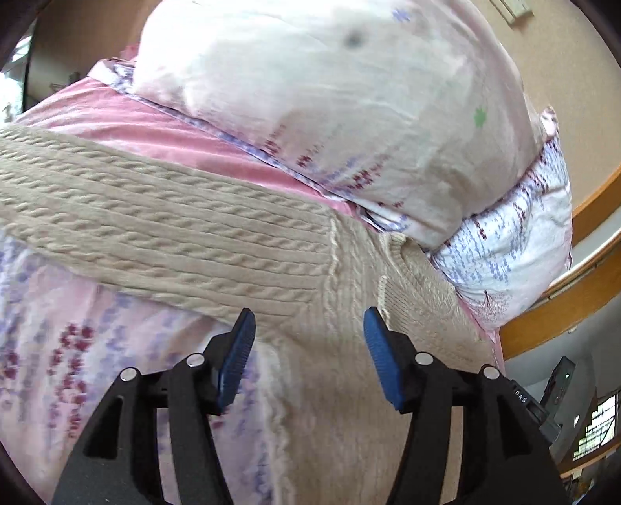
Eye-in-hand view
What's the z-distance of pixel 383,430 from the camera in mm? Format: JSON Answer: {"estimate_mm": 158}
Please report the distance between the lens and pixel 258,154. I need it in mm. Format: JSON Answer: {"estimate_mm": 254}
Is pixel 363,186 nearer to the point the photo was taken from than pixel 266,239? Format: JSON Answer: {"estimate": false}
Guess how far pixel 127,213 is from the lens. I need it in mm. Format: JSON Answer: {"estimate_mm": 128}
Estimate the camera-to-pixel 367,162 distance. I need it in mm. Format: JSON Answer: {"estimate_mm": 230}
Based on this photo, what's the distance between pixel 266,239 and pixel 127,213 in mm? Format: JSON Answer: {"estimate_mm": 112}
